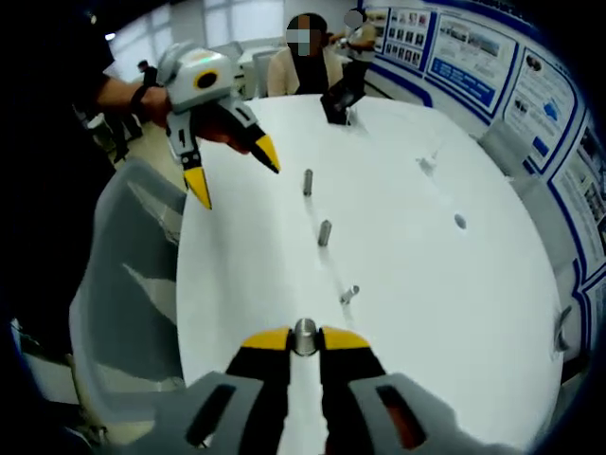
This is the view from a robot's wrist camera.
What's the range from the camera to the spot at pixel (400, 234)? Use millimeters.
338 millimeters

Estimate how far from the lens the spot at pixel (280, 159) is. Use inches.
17.0 inches

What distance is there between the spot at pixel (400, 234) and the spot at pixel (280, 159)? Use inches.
11.9 inches

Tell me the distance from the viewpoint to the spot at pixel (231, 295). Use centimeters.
27.2 centimeters

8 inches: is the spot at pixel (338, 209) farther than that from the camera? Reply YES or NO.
YES

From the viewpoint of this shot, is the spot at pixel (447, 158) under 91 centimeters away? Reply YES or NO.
YES

